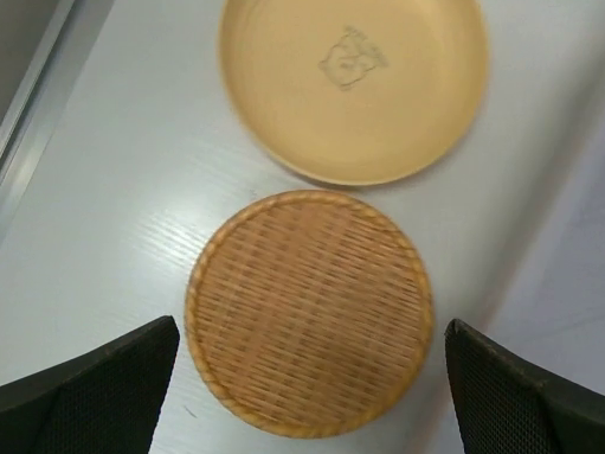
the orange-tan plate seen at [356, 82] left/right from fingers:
2.7 cm to the right.
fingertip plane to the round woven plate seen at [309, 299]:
12.5 cm.
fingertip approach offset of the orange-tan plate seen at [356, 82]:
26.1 cm.
